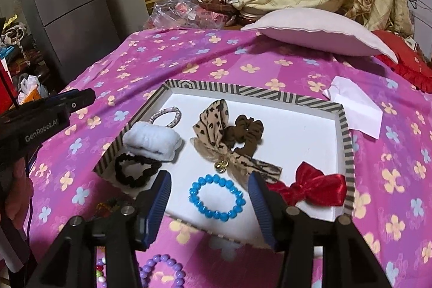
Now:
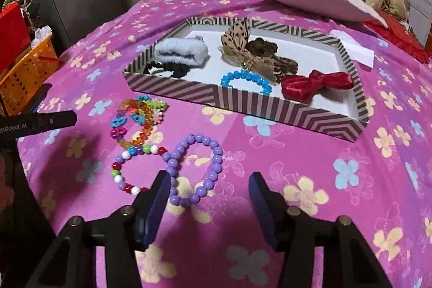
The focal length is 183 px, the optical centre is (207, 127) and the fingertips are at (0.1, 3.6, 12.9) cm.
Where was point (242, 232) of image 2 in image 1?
out of view
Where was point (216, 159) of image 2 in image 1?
[178, 283]
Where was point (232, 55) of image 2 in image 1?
[205, 153]
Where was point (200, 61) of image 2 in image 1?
[171, 157]
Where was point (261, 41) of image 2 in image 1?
[243, 121]
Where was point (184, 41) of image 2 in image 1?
[153, 130]
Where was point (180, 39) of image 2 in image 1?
[149, 127]
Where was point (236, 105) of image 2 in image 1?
[203, 227]
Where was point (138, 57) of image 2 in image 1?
[108, 148]
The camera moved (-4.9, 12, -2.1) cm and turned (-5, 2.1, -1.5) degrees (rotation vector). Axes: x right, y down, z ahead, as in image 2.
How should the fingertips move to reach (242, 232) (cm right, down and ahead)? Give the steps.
Match in image 1: out of view, so can't triangulate
Estimated depth ≈ 13.3 cm
Right of the camera ≈ 2.9 cm
Down from the camera ≈ 8.8 cm
From the fingertips = (right, down, depth) − fingertips = (2.9, 8.8, 13.3) − (0.1, 3.6, 12.9) = (2.8, 5.2, 0.4) cm
Between the fingers? no
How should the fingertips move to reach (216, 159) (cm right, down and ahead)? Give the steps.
Match in image 1: (178, 283)
Lens distortion: too large to triangulate
Estimated depth ≈ 17.3 cm
Right of the camera = (x − centre x) × depth / focal length = (216 − 207) × 17.3 / 183 = 0.9 cm
Down from the camera = (y − centre y) × depth / focal length = (159 − 127) × 17.3 / 183 = 3.0 cm
From the fingertips = (right, down, depth) − fingertips = (0.9, 3.0, 17.3) − (0.1, 3.6, 12.9) = (0.8, -0.6, 4.4) cm
Between the fingers? no
